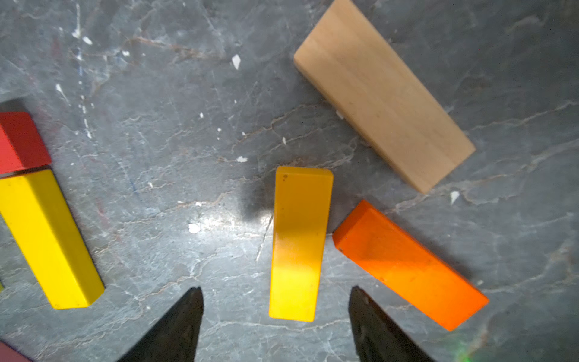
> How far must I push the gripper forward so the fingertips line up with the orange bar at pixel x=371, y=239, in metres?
0.025
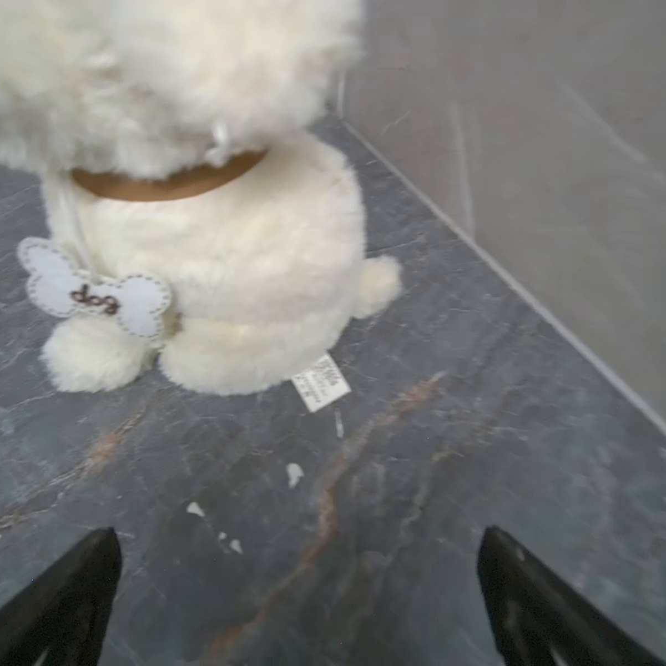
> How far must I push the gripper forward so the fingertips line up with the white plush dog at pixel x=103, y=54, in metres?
0.042
